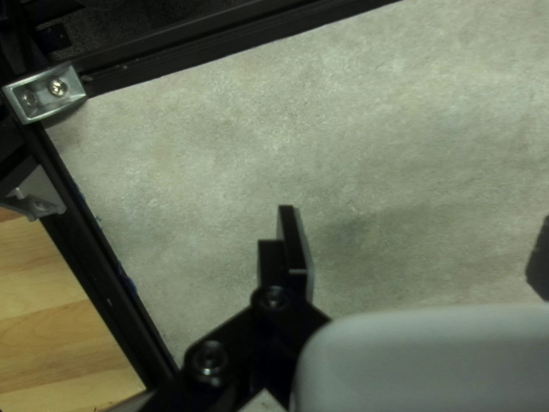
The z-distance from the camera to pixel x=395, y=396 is 2.7 in.
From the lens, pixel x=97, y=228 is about 10.0 in away.
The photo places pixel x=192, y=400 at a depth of 3.5 in.
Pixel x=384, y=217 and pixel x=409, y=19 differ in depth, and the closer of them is pixel x=409, y=19.
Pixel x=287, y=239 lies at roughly 4.9 in from the camera.
